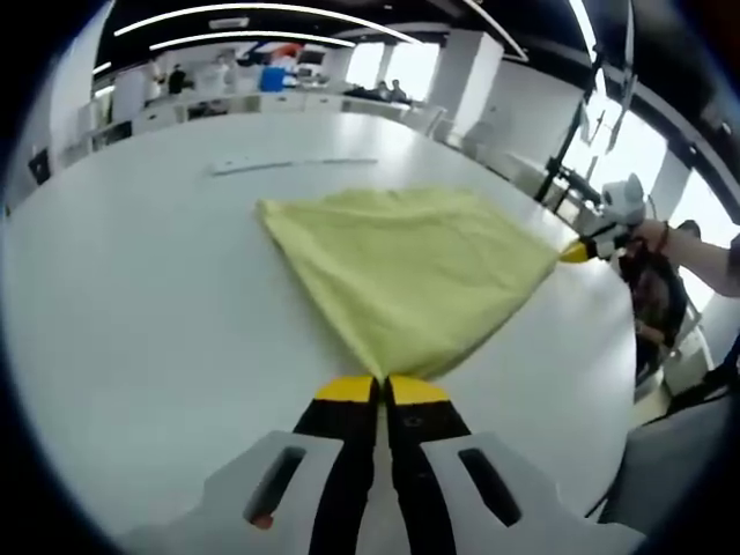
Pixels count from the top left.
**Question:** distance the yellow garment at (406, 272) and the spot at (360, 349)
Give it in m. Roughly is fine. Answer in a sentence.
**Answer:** I get 0.08 m.

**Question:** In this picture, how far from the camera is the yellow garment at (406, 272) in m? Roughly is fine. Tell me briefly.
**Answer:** Approximately 0.19 m.

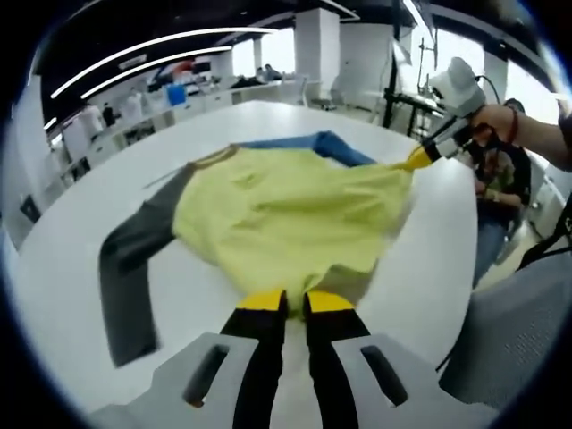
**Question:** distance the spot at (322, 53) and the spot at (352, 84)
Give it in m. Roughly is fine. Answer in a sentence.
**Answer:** I get 1.28 m.

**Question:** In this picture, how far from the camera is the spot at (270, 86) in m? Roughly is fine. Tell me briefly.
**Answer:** Approximately 2.30 m.

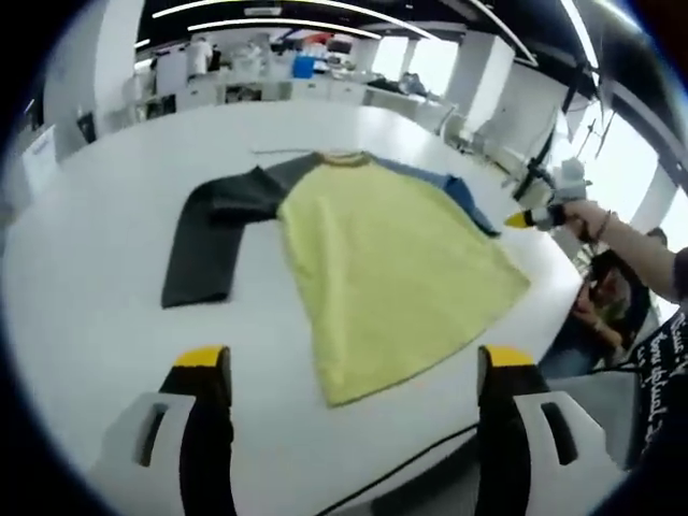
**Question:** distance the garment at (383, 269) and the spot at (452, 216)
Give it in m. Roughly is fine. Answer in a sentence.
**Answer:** I get 0.21 m.

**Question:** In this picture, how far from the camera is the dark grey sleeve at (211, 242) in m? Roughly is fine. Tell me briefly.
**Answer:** Approximately 0.24 m.

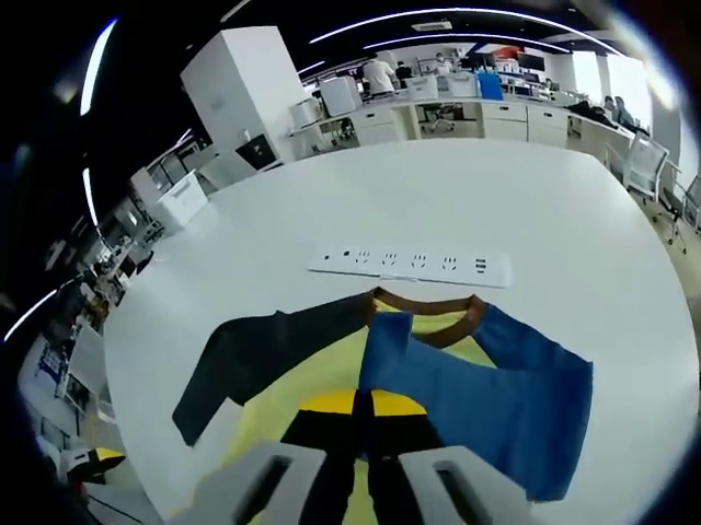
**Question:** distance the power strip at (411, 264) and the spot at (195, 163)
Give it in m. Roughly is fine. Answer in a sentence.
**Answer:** I get 6.53 m.

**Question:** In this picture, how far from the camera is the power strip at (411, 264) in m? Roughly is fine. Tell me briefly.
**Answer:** Approximately 0.31 m.

